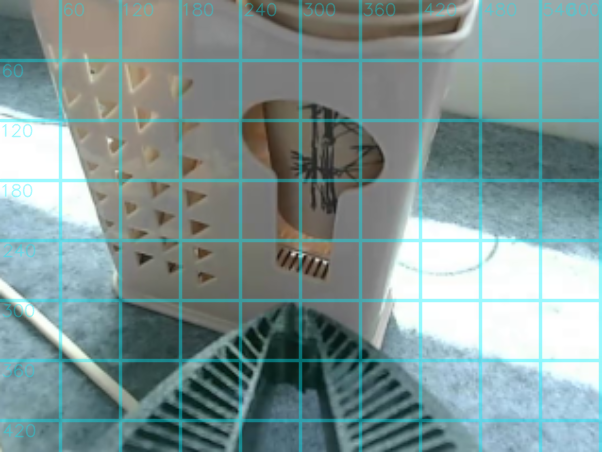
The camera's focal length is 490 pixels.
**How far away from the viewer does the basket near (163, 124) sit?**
Its depth is about 175 mm.

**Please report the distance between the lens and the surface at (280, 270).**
204 mm from the camera.

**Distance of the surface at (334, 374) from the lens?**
The depth is 105 mm.

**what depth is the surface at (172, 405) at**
Approximately 94 mm.

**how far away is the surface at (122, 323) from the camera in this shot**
That's 245 mm.

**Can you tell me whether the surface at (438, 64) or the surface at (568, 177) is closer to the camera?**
The surface at (438, 64), I think.

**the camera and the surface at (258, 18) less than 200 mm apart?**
yes

